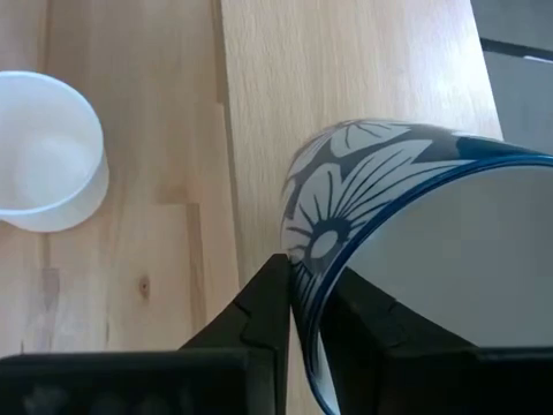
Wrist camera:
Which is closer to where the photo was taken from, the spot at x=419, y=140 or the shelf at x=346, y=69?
Should be the spot at x=419, y=140.
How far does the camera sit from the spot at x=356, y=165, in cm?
Looks like 10.1 centimetres.
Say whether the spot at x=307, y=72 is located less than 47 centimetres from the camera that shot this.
Yes
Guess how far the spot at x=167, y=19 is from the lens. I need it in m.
0.356 metres from the camera.
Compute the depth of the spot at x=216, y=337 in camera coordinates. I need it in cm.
Somewhere near 6.1 centimetres.
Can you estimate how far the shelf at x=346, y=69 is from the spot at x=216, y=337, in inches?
They're about 8.1 inches apart.
